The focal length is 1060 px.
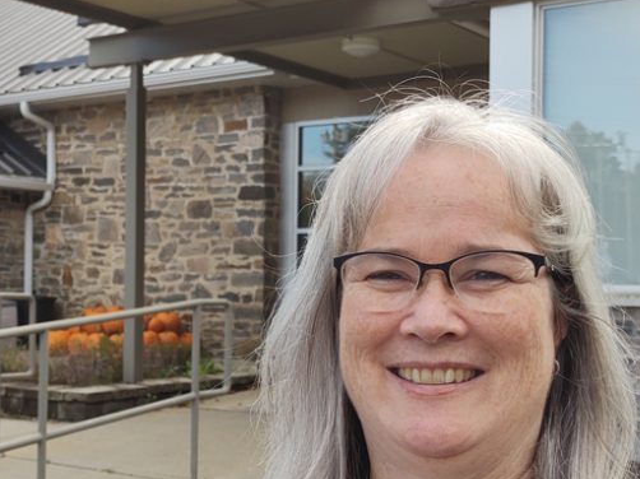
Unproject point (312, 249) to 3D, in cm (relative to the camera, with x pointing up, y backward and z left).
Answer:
(-2, -165, 1)

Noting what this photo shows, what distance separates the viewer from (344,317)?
1.54 metres

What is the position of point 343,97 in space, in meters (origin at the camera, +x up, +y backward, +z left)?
(1.46, -10.98, -0.23)

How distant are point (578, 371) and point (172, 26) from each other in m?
7.51

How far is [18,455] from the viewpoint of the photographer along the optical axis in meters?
7.04

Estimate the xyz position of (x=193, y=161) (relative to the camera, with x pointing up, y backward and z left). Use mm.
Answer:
(855, -11547, 1389)

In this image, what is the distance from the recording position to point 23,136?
13297mm

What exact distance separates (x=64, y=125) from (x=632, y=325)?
825 cm

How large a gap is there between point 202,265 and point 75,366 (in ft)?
9.43

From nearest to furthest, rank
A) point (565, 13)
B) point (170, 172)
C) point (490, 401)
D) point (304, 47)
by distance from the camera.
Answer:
point (490, 401)
point (565, 13)
point (304, 47)
point (170, 172)

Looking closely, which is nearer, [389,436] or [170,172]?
[389,436]

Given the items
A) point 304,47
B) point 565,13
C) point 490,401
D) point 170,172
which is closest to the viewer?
point 490,401

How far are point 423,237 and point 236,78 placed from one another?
9539 millimetres

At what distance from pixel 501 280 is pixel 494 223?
0.26 ft

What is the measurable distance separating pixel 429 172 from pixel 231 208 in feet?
32.3

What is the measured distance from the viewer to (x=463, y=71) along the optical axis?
10.3 m

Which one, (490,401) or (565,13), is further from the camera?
(565,13)

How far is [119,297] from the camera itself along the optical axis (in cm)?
1200

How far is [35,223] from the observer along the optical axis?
12776 mm

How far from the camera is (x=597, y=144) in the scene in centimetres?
667

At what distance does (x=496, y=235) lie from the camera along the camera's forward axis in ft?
4.74

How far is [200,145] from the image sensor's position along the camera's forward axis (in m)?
11.5

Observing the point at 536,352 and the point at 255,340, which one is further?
the point at 255,340
